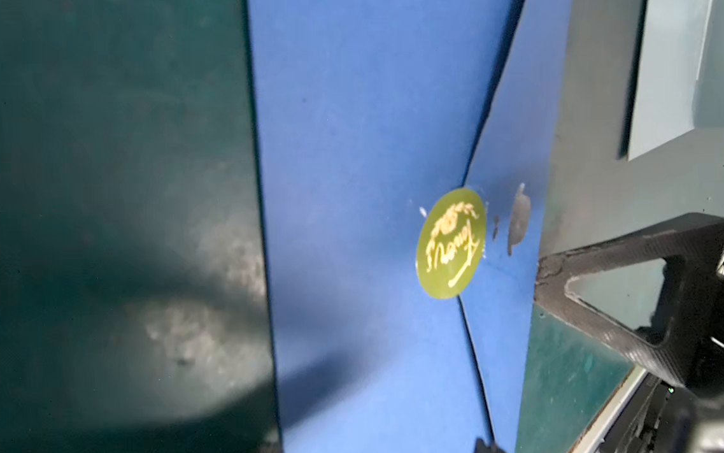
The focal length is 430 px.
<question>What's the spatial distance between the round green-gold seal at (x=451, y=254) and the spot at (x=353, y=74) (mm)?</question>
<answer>around 59 mm</answer>
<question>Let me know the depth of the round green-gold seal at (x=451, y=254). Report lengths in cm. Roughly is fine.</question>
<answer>around 13 cm</answer>
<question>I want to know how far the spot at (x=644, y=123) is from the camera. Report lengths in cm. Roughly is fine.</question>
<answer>around 21 cm</answer>
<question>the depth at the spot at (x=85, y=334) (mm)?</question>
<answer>around 67 mm</answer>
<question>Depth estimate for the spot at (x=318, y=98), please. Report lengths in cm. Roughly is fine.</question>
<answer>around 8 cm</answer>
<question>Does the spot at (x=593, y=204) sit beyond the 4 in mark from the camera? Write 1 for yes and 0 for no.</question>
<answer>1</answer>
